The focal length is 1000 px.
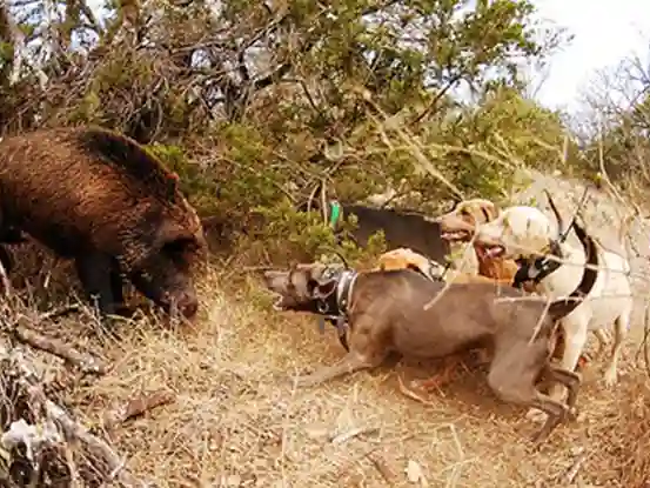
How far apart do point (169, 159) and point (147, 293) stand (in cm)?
105

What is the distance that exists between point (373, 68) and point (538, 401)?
8.79 ft

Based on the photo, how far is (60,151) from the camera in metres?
6.15

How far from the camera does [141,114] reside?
7.26 m

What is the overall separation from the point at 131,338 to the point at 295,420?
126 centimetres

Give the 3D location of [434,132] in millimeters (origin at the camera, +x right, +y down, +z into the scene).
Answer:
(706, -722, 6503)

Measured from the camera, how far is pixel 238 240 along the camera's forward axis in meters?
6.93

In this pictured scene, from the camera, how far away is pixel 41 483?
415cm

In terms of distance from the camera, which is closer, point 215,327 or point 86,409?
point 86,409

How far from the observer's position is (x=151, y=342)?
5772 mm

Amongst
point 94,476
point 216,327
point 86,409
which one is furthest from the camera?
point 216,327

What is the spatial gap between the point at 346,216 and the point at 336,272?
3.88ft

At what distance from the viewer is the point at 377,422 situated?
526 cm

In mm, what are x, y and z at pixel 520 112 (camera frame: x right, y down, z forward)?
(1248, -843, 6466)

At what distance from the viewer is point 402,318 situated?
545 cm

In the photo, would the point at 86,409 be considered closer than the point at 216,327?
Yes

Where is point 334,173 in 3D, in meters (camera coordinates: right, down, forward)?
(0.06, -0.48, 6.83)

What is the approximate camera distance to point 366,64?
6728mm

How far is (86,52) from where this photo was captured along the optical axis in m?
7.19

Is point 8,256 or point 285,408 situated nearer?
point 285,408

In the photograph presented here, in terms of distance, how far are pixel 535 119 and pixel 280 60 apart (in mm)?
1829

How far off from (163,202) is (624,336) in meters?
2.91

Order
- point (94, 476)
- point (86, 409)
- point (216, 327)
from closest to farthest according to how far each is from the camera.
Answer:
point (94, 476) < point (86, 409) < point (216, 327)
